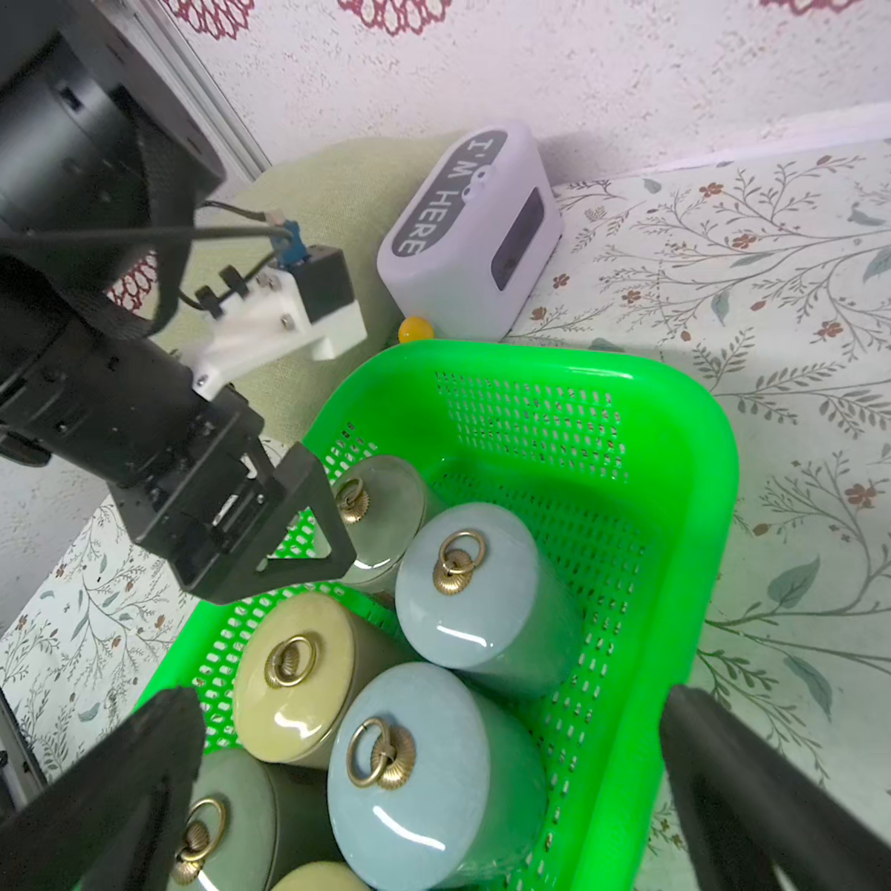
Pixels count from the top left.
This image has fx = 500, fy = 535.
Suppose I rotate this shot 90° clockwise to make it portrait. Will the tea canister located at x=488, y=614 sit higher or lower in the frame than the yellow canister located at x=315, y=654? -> lower
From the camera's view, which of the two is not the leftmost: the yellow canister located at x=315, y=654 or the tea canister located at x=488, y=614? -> the tea canister
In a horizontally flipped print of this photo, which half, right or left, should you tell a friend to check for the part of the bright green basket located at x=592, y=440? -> left
